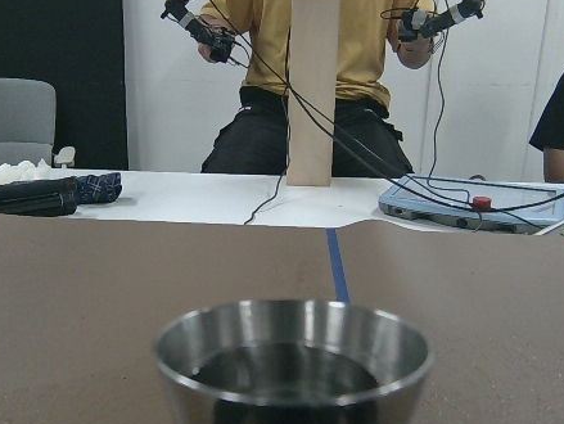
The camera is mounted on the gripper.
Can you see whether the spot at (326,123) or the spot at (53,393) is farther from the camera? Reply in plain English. The spot at (326,123), it's more distant.
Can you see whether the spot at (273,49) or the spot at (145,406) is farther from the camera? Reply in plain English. The spot at (273,49), it's more distant.
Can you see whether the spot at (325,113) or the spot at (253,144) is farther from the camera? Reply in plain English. The spot at (253,144), it's more distant.
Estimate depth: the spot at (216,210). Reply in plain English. It's about 1.08 meters away.
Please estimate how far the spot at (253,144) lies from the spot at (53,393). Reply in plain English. It's about 1.16 meters.
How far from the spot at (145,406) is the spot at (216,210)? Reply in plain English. approx 0.75 meters
